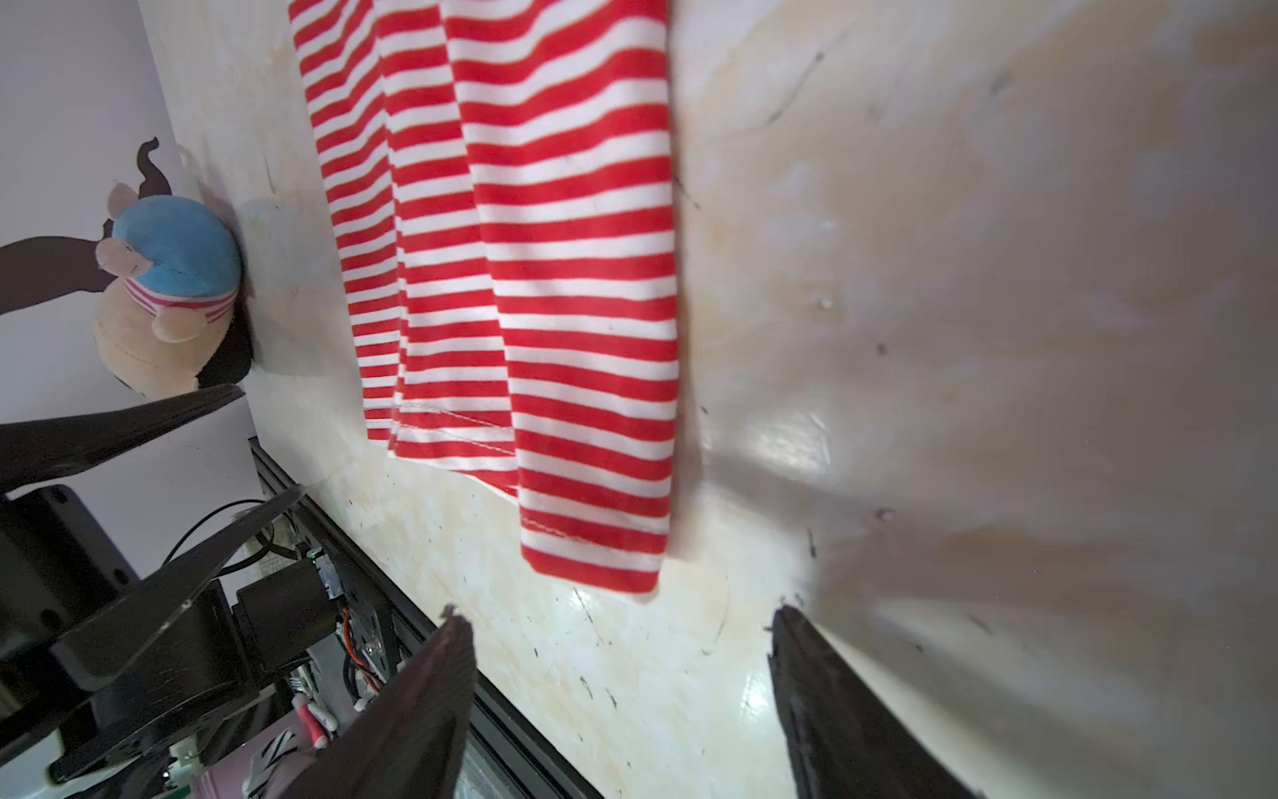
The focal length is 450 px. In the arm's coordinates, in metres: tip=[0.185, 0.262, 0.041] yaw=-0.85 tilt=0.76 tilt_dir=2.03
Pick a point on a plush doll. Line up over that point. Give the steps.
Plush doll: at (166, 291)
Going straight down, the gripper lands at: (713, 564)
Gap right in the picture ~ -0.446 m
Gap up in the picture ~ 0.041 m
Picture right, in the arm's axes = (cos(yaw), sin(yaw)) = (cos(-0.85), sin(-0.85)) = (0.660, -0.751)
Picture up, in the arm's axes = (-sin(yaw), cos(yaw)) = (0.751, 0.660)
Move = gap right * picture right + gap up * picture up = -0.446 * (0.660, -0.751) + 0.041 * (0.751, 0.660) = (-0.264, 0.362) m
Goal = tip + move = (0.185, 0.262) + (-0.264, 0.362) = (-0.079, 0.624) m
Length of the move = sqrt((-0.264)**2 + 0.362**2) = 0.448 m
Already lined up (within 0.02 m)? 0.448 >= 0.02, so no
